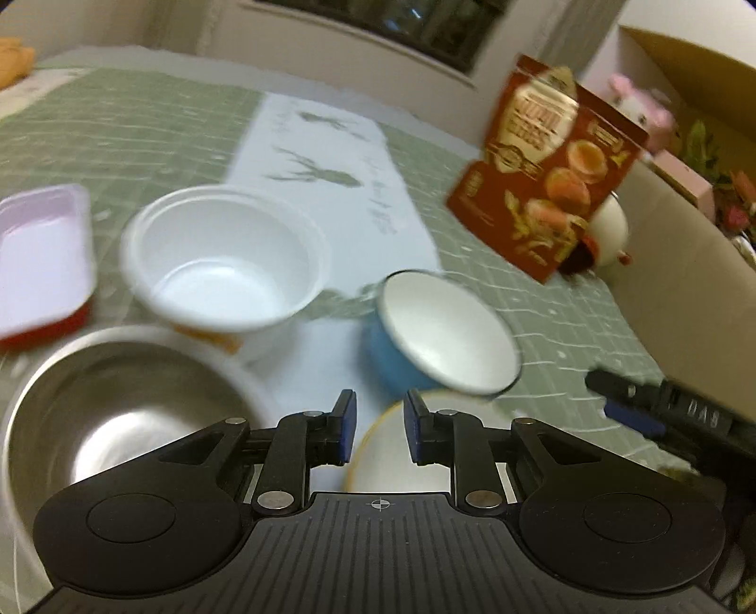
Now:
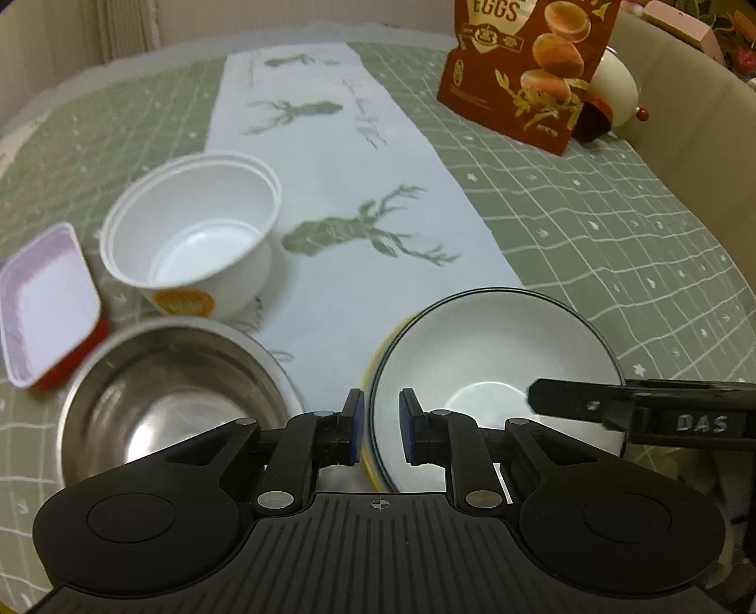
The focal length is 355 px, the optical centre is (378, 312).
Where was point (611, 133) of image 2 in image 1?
[590, 271]
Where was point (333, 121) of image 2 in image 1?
[351, 195]
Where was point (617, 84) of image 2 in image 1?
[610, 226]
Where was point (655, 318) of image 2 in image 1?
[601, 445]
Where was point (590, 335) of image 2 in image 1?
hidden
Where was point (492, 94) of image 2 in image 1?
[498, 212]
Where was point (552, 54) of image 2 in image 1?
[564, 189]
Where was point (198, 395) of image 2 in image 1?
[172, 419]
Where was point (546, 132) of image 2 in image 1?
[536, 259]
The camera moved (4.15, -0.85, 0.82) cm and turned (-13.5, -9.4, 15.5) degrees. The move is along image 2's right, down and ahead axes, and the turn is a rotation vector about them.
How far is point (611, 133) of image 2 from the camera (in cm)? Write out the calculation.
In image 1: (590, 271)
Lens distortion: too large to triangulate
Depth ≈ 60.8 cm
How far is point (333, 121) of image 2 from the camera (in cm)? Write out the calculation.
In image 1: (351, 195)
Lens distortion: too large to triangulate
Depth ≈ 45.6 cm
